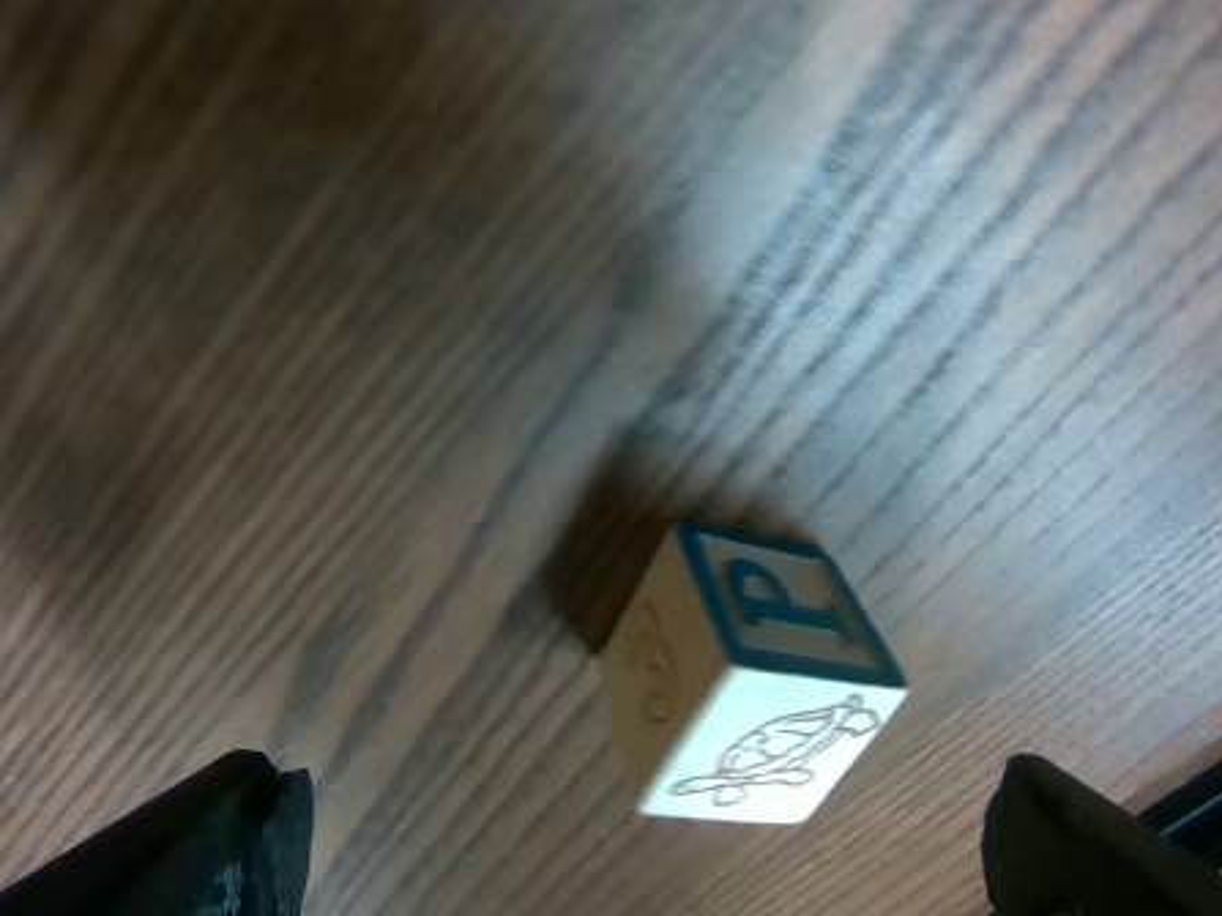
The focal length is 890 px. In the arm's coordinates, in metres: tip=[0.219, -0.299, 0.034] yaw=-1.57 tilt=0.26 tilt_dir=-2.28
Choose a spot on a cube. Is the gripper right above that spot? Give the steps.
Cube: at (750, 668)
Going straight down, the gripper lands at: (552, 551)
Error right in the image: about 0.021 m
Error up in the image: about 0.002 m
Image right, in the arm's axes = (cos(yaw), sin(yaw)) = (cos(-1.57), sin(-1.57)) = (0.001, -1.000)
Image up, in the arm's axes = (-sin(yaw), cos(yaw)) = (1.000, 0.001)
Move = error right * image right + error up * image up = 0.021 * (0.001, -1.000) + 0.002 * (1.000, 0.001) = (0.002, -0.021) m
Goal = tip + move = (0.219, -0.299) + (0.002, -0.021) = (0.221, -0.320) m
Length of the move = sqrt(0.002^2 + (-0.021)^2) = 0.021 m
Lined up (within 0.02 m)? 0.021 >= 0.02, so no
